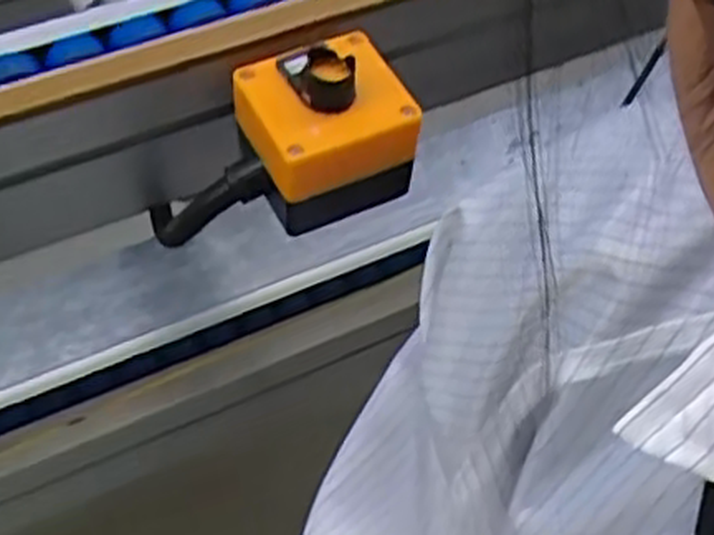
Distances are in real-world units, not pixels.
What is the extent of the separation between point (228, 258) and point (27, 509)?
0.291 m

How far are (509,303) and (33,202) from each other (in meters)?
0.331

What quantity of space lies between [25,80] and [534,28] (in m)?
0.347

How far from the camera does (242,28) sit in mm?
524

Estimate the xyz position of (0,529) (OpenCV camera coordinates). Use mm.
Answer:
(-303, 223, 784)

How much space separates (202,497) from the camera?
119.3cm

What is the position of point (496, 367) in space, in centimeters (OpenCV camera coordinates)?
(4.3, 3.1, 29.1)

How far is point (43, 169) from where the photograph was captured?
0.505m

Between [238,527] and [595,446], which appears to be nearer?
[595,446]

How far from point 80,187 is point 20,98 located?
68 mm

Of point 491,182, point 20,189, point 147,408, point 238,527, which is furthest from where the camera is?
point 238,527

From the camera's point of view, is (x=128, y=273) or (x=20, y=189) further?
(x=128, y=273)

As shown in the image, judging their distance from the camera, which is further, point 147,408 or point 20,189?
point 147,408

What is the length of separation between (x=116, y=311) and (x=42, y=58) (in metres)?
0.367

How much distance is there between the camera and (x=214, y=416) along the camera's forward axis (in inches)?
32.78

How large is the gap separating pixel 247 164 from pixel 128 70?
80 millimetres

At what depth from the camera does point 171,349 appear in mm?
826

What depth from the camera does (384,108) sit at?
47.8cm

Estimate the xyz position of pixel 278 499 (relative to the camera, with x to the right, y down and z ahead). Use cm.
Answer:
(-10.8, 32.0, 128.1)

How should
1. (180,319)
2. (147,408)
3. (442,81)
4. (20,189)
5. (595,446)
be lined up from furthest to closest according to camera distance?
(180,319) → (147,408) → (442,81) → (20,189) → (595,446)

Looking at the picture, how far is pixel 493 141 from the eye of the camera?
1001mm

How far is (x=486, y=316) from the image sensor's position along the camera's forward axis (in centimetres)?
29.4

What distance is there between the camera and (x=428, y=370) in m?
0.317
